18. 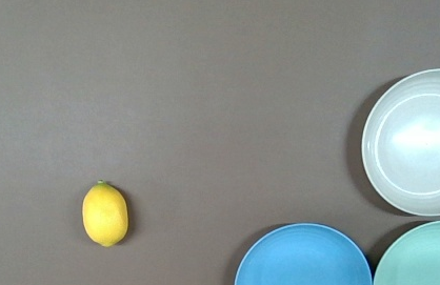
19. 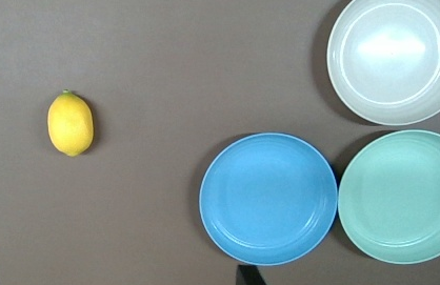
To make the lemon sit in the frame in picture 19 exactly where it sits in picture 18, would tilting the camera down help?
no

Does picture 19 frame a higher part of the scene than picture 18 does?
no

